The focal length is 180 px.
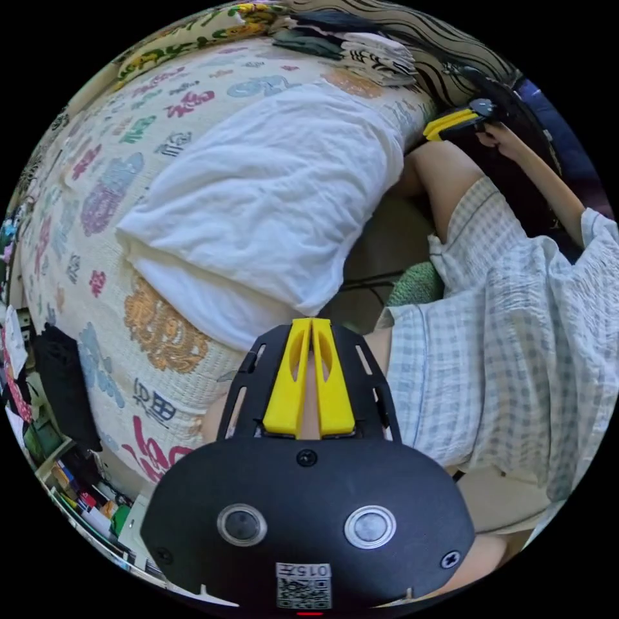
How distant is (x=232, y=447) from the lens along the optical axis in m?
0.046

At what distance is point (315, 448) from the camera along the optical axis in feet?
0.156

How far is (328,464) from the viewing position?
43 millimetres

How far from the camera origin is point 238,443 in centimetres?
4.8

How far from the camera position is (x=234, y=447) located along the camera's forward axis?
0.046 metres

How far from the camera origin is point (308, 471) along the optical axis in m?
0.041

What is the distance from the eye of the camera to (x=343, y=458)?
4.5 cm

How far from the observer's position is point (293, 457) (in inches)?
1.77
